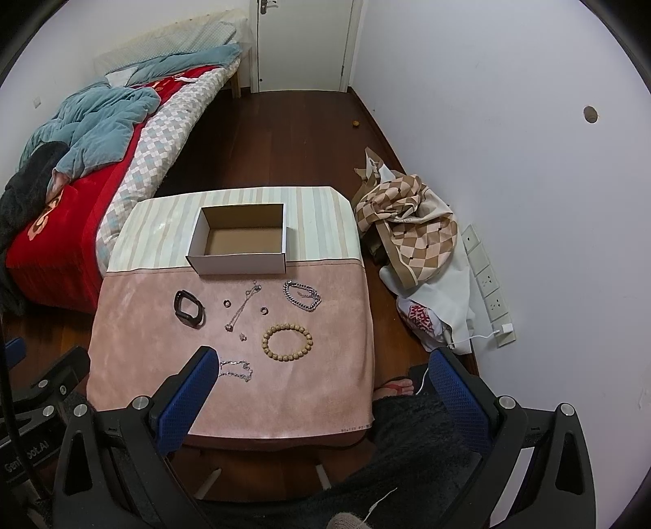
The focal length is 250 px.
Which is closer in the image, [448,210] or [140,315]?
[140,315]

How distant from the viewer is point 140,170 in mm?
572

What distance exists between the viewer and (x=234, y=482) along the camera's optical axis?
570 millimetres

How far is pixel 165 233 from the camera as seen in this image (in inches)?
19.24

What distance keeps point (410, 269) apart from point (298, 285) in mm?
456

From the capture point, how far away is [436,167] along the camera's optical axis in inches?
37.25

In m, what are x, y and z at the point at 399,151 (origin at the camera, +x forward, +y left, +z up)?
(1.272, -0.436, 0.721)

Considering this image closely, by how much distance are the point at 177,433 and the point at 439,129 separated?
1.180m

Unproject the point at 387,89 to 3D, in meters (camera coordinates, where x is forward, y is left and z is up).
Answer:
(1.245, -0.408, 1.198)

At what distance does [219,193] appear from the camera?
21.92 inches

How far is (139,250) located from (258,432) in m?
0.462

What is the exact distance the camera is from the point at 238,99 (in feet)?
5.767

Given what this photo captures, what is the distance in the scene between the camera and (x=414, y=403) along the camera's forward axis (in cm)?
42.2

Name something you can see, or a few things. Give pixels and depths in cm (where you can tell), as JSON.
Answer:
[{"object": "fine silver bracelet", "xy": [236, 369]}, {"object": "closed door", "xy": [303, 41]}, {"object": "thin silver chain", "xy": [243, 303]}, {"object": "wooden bead bracelet", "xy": [288, 342]}, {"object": "black band", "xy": [188, 308]}, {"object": "open empty cardboard box", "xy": [242, 240], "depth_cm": 49.5}]

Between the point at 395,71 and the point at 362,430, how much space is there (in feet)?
5.473

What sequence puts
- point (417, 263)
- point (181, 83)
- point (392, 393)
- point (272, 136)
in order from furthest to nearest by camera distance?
point (272, 136) > point (181, 83) > point (417, 263) > point (392, 393)

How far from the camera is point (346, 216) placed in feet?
1.794

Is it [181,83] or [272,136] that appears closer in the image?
[181,83]
